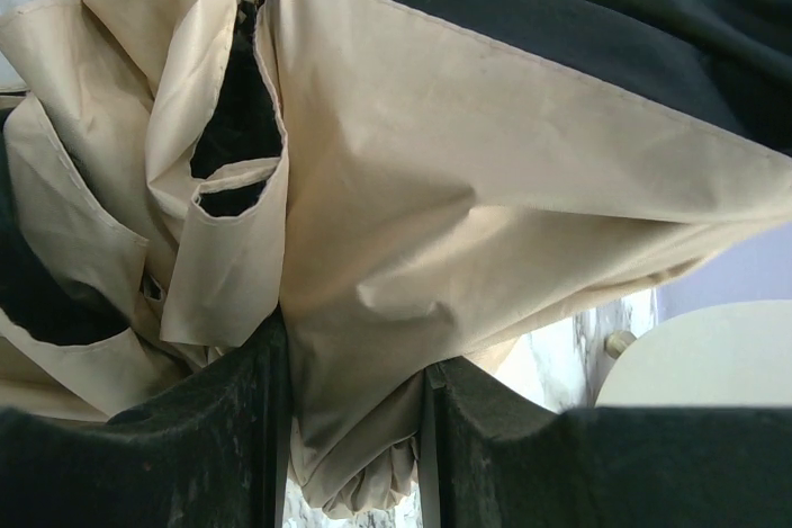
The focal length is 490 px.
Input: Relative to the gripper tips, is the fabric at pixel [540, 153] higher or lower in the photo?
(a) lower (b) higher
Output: b
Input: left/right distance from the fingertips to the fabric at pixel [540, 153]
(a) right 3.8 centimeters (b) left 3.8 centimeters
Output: a
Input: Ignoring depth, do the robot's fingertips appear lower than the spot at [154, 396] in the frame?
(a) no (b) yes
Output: a
